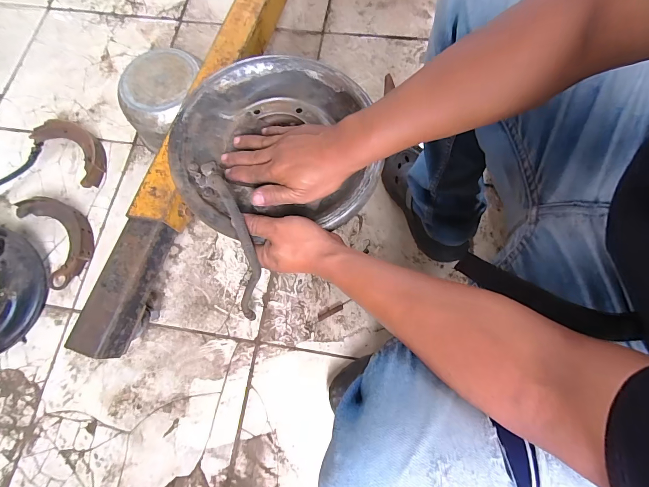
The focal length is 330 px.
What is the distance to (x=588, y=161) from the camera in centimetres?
33.3

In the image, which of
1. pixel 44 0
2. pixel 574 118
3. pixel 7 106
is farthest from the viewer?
pixel 44 0

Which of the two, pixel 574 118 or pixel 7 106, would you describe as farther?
pixel 7 106

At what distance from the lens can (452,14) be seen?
1.281 feet

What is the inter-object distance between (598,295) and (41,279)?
91.7 centimetres

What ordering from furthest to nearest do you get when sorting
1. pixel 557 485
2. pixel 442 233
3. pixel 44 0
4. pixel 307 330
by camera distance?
1. pixel 44 0
2. pixel 307 330
3. pixel 442 233
4. pixel 557 485

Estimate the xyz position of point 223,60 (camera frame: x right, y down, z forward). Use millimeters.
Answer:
(-201, -363, 651)

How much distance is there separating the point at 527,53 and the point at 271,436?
66.3 cm

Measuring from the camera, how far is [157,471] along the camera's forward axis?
58.9 centimetres

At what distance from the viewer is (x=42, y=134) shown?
2.536 ft

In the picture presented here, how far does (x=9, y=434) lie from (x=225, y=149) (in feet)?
2.27

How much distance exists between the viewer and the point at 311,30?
0.90 meters

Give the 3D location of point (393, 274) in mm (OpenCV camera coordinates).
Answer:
(63, 29, 302)

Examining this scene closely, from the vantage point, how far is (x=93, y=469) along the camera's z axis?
592 millimetres

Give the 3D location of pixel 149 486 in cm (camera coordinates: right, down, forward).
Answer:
(-31.1, 43.1, 58.3)

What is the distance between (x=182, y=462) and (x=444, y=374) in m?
0.58

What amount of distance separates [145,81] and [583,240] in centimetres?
80.0

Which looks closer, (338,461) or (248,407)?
(338,461)

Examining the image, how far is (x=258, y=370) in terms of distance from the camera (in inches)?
25.11

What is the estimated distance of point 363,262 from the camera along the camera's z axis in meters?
0.32

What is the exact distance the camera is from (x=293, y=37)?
87.5 cm

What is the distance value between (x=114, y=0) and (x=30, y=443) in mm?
1096

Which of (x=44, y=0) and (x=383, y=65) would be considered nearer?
(x=383, y=65)
